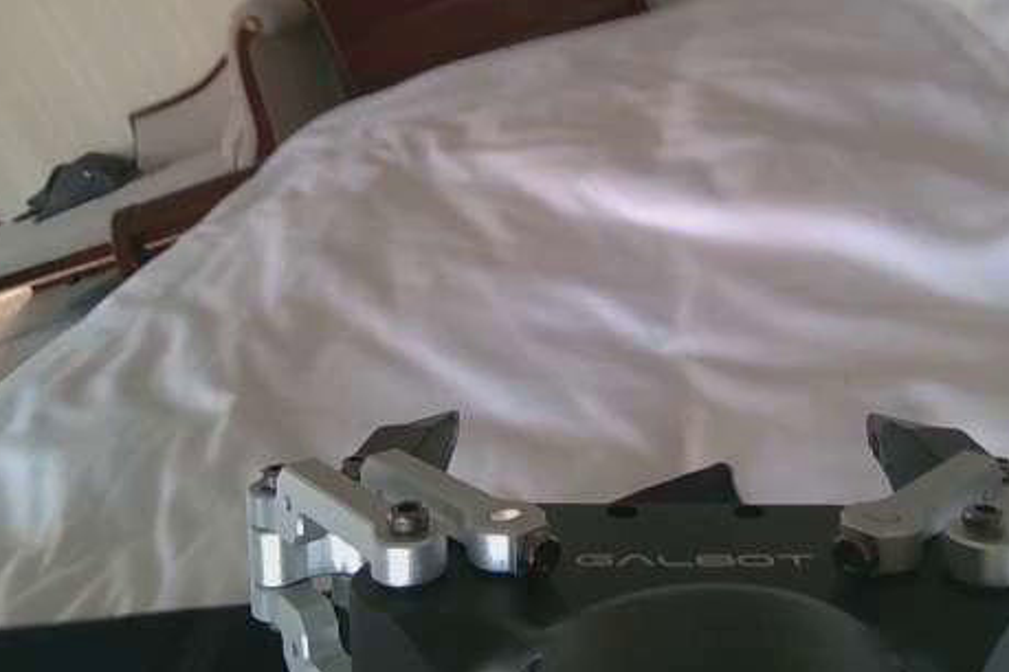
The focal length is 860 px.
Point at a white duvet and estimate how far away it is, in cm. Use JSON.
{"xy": [988, 172], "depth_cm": 53.1}
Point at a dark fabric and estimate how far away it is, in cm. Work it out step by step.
Pixel: (93, 176)
Endpoints: (26, 203), (130, 160)
Apparent size = √((130 − 26)² + (203 − 160)²) = 113 px
True size ≈ 46.7 cm
Distance = focal length × true size / apparent size = 860 × 46.7 / 113 = 355.4 cm
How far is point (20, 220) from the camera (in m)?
3.62
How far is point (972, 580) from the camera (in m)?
0.12
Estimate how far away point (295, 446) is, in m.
0.54
